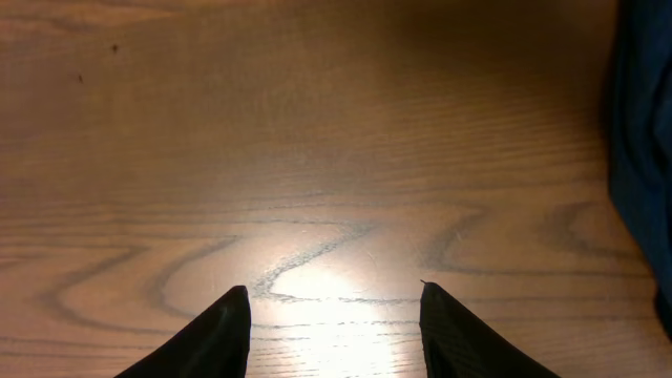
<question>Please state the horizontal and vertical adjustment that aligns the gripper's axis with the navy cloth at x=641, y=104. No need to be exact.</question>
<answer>That's 0.20 m to the right and 0.03 m up.</answer>
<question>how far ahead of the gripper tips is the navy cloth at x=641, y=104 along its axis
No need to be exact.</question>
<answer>0.16 m more.</answer>
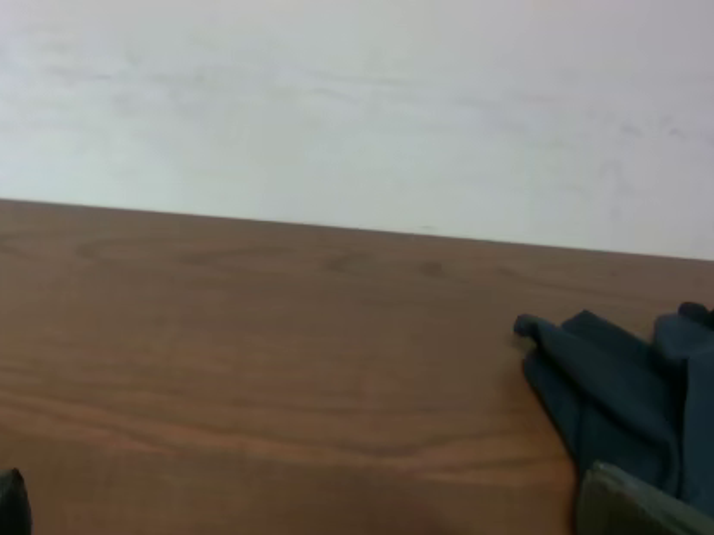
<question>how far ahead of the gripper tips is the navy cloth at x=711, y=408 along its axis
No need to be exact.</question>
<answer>0.19 m more.</answer>
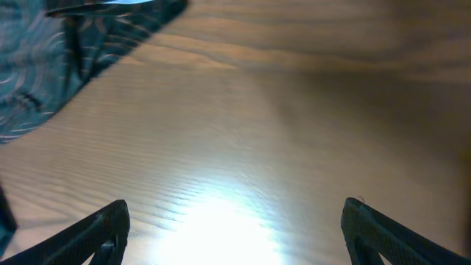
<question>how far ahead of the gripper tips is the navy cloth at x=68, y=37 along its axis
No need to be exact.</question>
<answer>0.23 m more.</answer>
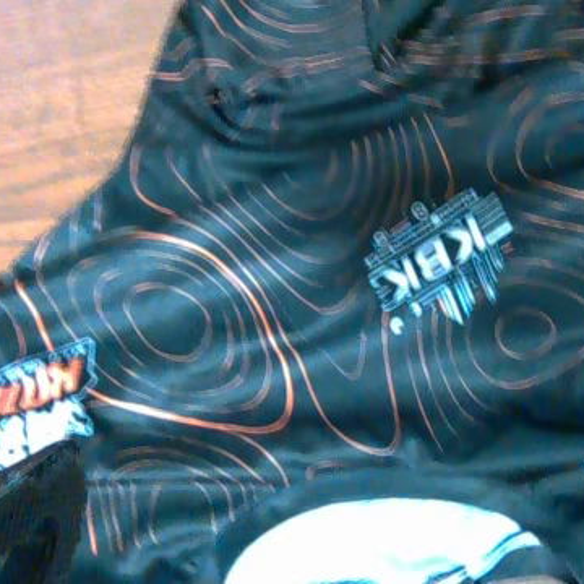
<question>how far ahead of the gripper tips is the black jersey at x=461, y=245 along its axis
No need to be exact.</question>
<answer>0.20 m more.</answer>
